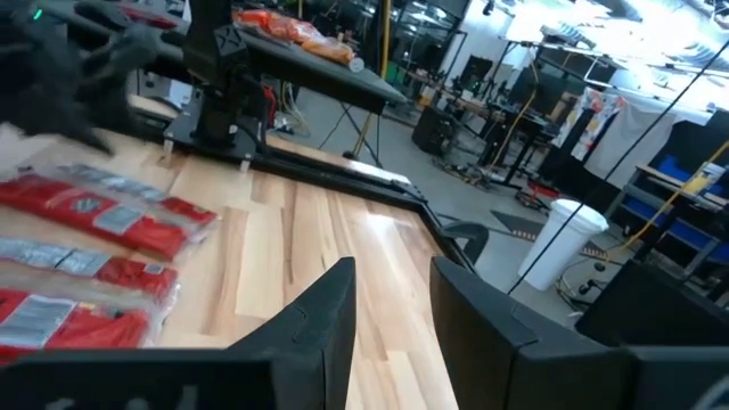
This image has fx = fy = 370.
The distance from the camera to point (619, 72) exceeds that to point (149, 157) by 153.6 inches.
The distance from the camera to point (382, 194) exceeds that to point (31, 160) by 10.4 inches.
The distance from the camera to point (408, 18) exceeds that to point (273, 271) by 167.3 inches.
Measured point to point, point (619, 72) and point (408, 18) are 103.1 inches apart.
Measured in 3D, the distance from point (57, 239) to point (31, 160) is 5.6 inches.
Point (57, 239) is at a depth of 12.0 inches.
